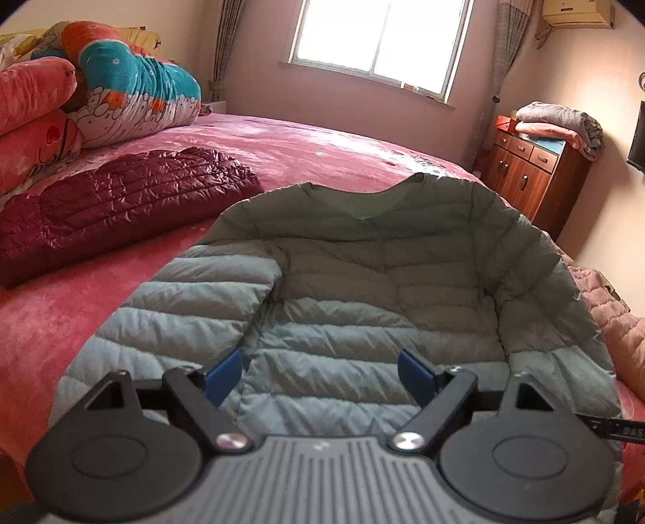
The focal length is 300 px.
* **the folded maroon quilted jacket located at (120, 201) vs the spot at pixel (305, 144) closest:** The folded maroon quilted jacket located at (120, 201)
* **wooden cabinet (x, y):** (531, 177)
